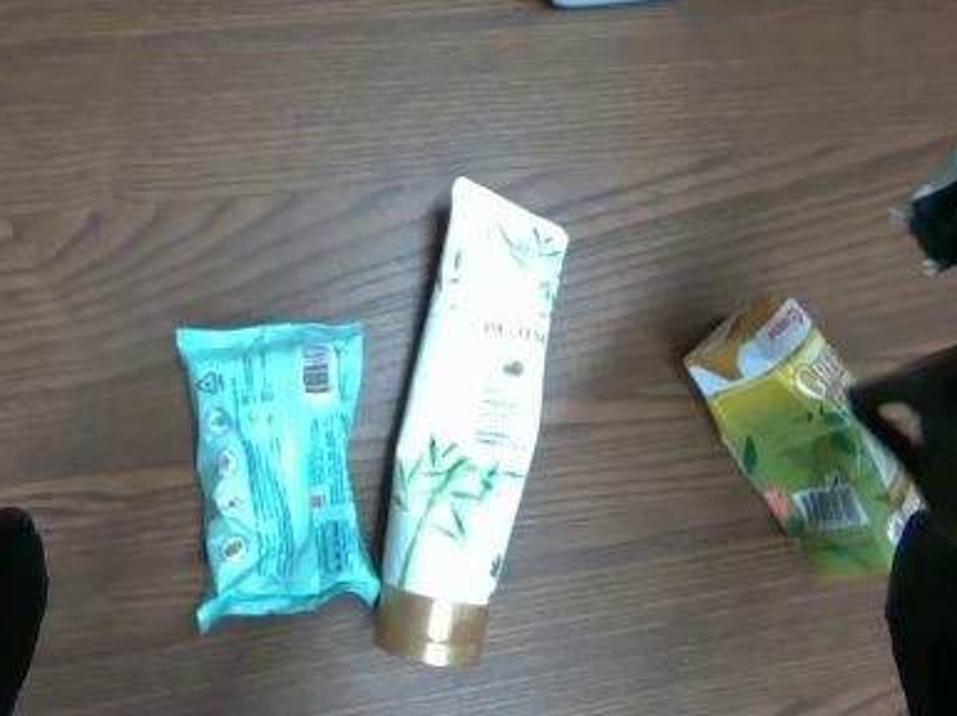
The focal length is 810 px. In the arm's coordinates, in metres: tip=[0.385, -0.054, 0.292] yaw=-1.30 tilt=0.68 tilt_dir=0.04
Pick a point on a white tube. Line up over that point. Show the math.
White tube: pixel (468, 426)
Spot straight below the gripper: (338, 471)
Offset right in the image ≈ 0.057 m
Offset up in the image ≈ 0.021 m
Image right, in the arm's axes = (cos(yaw), sin(yaw)) = (cos(-1.30), sin(-1.30)) = (0.267, -0.964)
Image up, in the arm's axes = (-sin(yaw), cos(yaw)) = (0.964, 0.267)
Move = offset right · image right + offset up · image up = 0.057 · (0.267, -0.964) + 0.021 · (0.964, 0.267) = (0.035, -0.049) m
Goal = tip + move = (0.385, -0.054) + (0.035, -0.049) = (0.420, -0.103) m
Distance to move = √(0.035² + (-0.049)²) = 0.060 m
Lined up before the move (within 0.02 m)? 0.060 ≥ 0.02, so no
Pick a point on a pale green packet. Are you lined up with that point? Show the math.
Pale green packet: pixel (277, 376)
Spot straight below the gripper: (338, 471)
Offset right in the image ≈ -0.029 m
Offset up in the image ≈ 0.042 m
Image right, in the arm's axes = (cos(yaw), sin(yaw)) = (cos(-1.30), sin(-1.30)) = (0.267, -0.964)
Image up, in the arm's axes = (-sin(yaw), cos(yaw)) = (0.964, 0.267)
Move = offset right · image right + offset up · image up = -0.029 · (0.267, -0.964) + 0.042 · (0.964, 0.267) = (0.033, 0.039) m
Goal = tip + move = (0.385, -0.054) + (0.033, 0.039) = (0.418, -0.015) m
Distance to move = √(0.033² + 0.039²) = 0.051 m
Lined up (within 0.02 m)? 0.051 ≥ 0.02, so no
